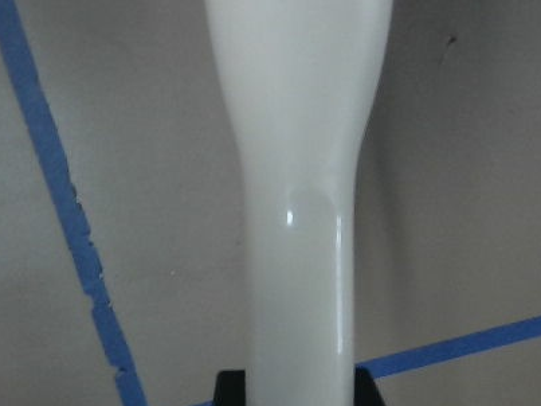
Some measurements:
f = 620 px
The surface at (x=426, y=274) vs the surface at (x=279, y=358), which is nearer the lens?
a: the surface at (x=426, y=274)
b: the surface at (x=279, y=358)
b
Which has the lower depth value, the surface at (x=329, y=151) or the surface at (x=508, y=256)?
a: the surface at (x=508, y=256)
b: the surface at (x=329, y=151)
b
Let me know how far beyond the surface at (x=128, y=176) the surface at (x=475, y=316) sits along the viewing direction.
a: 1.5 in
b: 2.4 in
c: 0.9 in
a
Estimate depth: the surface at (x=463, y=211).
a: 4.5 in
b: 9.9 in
b
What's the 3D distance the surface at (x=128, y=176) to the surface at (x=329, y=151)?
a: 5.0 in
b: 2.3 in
a
